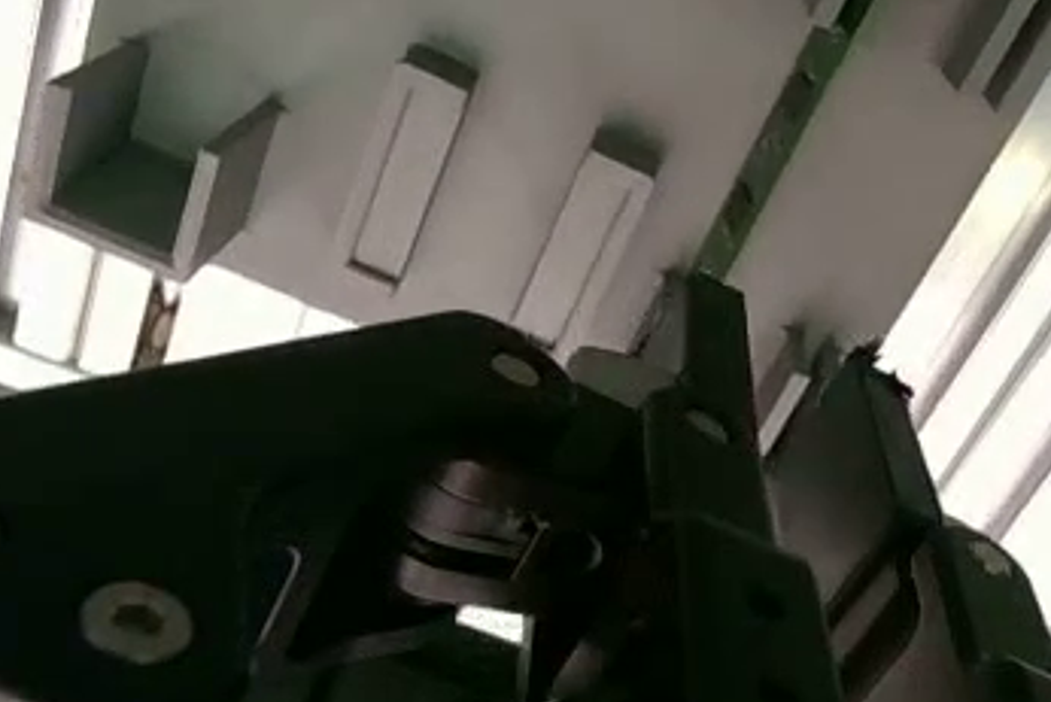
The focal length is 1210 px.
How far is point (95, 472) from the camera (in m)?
0.078
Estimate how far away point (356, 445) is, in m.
0.093
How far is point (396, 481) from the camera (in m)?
0.101
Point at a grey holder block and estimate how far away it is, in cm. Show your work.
Location: (147, 205)
Edges: (44, 109), (251, 204)
Apparent size = √((251 - 44)² + (204 - 109)²) = 228 px
Physical size ≈ 4.8 cm
Distance = focal length · physical size / apparent size = 1210 · 4.8 / 228 = 25.5 cm
